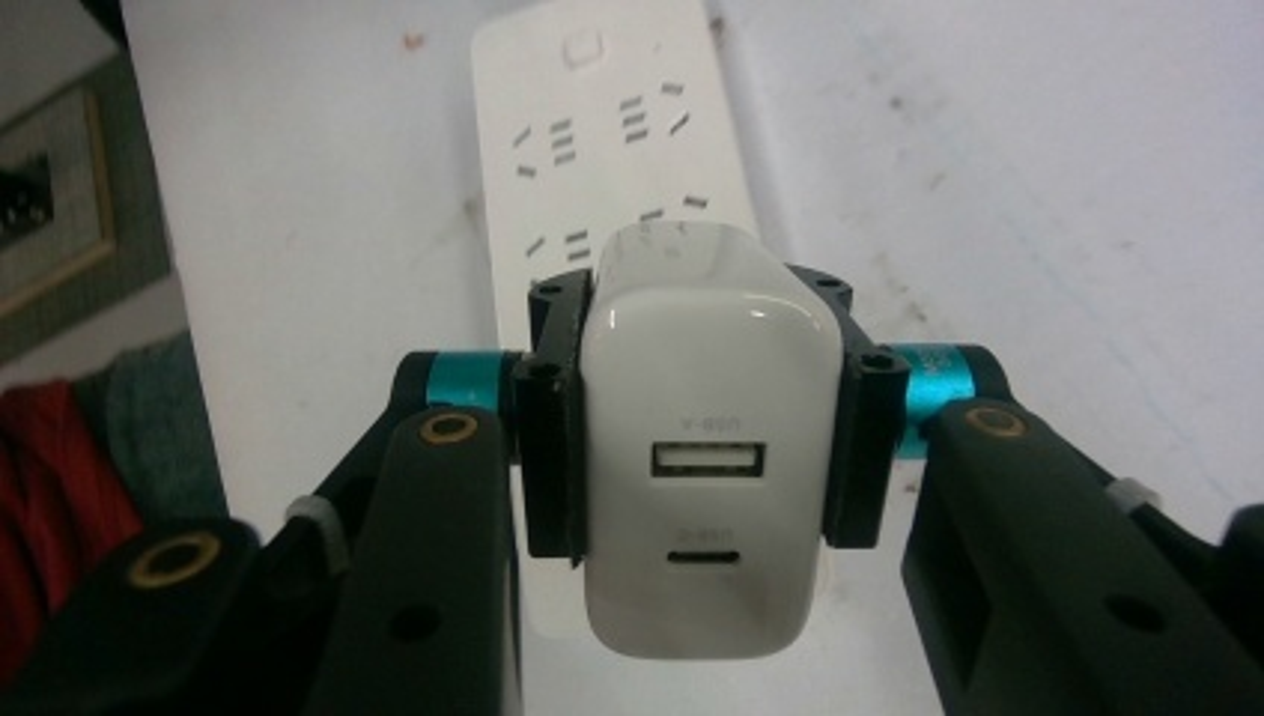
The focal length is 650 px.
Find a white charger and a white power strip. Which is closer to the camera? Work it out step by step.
White charger: at (713, 341), depth ~ 8.4 cm
White power strip: at (606, 141), depth ~ 21.4 cm
Depths: 8.4 < 21.4
Answer: white charger
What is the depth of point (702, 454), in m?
0.088
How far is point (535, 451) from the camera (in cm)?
8.8
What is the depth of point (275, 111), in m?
0.304
